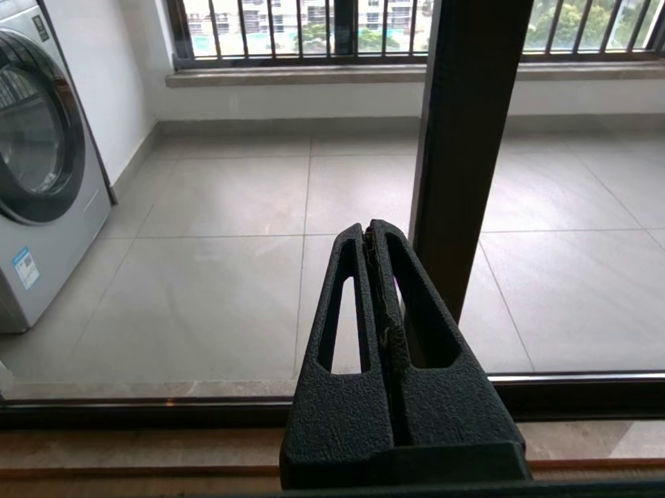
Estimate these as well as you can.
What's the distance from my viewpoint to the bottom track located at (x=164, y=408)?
It's 96 cm away.
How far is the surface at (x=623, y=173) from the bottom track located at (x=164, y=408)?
Roughly 196 cm.
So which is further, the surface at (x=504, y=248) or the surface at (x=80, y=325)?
The surface at (x=504, y=248) is further.
